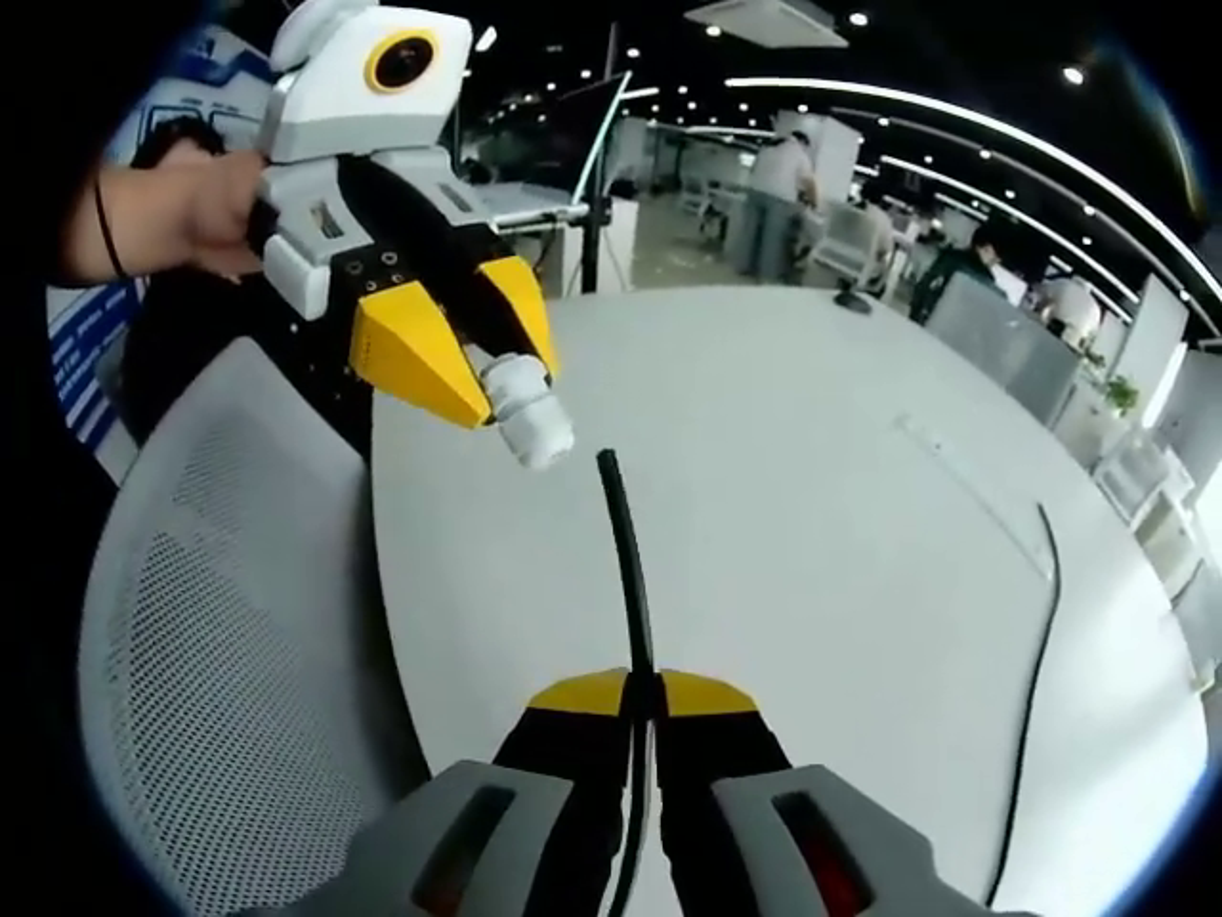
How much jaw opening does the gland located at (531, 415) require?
1.8 cm
